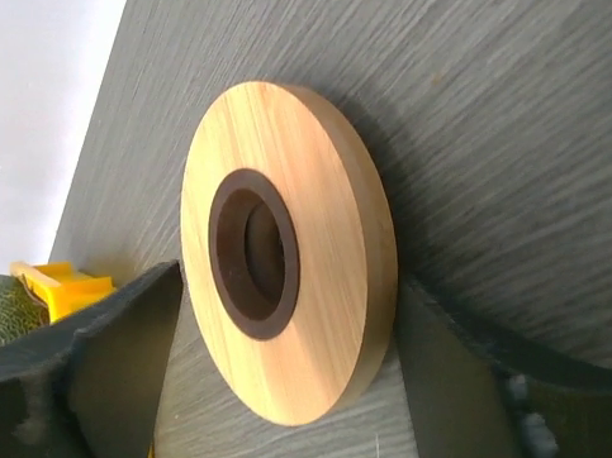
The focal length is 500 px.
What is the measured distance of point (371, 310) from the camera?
0.13 meters

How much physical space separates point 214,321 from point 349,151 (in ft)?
0.34

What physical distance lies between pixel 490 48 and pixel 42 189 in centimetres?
56.1

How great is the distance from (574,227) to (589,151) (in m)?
0.02

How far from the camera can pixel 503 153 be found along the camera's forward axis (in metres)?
0.13

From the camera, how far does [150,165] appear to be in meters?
0.33

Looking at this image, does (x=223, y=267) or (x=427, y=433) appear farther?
(x=223, y=267)

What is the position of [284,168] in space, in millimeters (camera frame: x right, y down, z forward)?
(-7, -19, 155)

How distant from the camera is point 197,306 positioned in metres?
0.22

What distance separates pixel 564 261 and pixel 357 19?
99 mm

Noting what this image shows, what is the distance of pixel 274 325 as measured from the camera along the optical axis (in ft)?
0.55

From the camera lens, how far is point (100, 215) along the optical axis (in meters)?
0.44

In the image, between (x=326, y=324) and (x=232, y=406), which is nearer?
(x=326, y=324)

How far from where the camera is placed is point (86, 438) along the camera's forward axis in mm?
84

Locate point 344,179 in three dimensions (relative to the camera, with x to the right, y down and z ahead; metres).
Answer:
(0.010, -0.013, 0.133)

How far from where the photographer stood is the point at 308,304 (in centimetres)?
15.2

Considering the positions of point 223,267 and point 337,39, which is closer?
point 337,39

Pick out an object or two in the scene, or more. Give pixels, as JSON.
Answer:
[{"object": "ring", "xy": [316, 184]}]
